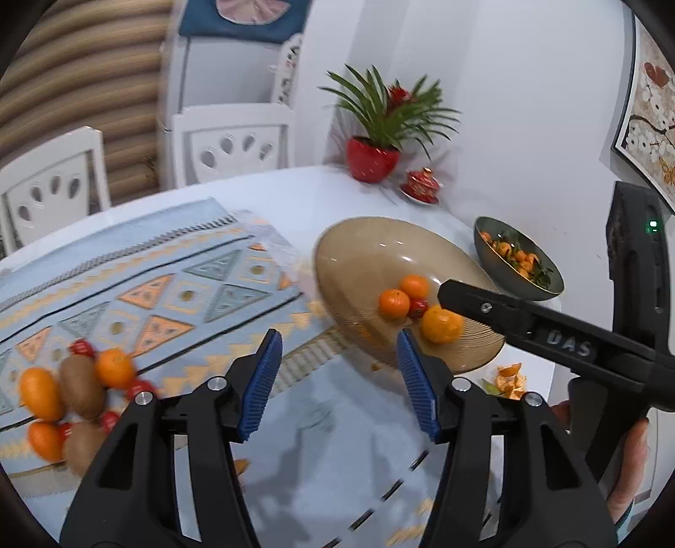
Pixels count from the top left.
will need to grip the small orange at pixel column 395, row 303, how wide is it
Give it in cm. about 4.1 cm
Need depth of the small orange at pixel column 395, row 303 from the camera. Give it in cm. about 32.6 cm
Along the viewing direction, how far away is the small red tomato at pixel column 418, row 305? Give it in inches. about 13.6 in
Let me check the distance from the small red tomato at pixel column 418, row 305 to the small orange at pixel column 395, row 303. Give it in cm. about 4.2 cm
